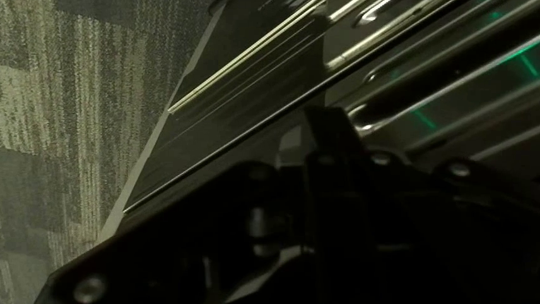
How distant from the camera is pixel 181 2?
1.01 meters

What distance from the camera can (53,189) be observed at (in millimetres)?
1458

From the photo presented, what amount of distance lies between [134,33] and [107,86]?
18.5 centimetres

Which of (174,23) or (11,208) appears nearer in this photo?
(174,23)

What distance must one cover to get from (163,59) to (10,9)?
0.39 m

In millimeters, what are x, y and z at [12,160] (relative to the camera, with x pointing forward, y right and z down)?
(1408, -789, 27)

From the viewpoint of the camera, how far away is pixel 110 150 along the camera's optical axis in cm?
131.8

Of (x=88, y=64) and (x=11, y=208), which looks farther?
(x=11, y=208)

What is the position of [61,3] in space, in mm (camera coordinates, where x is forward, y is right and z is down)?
(1062, -491, -349)

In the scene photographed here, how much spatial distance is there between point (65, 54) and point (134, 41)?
0.649ft

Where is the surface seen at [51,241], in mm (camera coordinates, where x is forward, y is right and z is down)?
(1613, -760, 311)

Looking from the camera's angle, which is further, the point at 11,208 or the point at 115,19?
the point at 11,208

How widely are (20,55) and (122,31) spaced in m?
0.31

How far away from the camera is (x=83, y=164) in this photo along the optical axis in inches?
53.96

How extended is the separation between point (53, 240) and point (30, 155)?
0.38 m

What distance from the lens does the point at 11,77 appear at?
1216 mm

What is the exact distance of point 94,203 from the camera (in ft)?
4.81

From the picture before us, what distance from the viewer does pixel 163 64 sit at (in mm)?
1120

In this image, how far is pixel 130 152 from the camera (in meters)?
1.31

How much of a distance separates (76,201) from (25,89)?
1.340ft

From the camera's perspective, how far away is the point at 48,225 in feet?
5.13
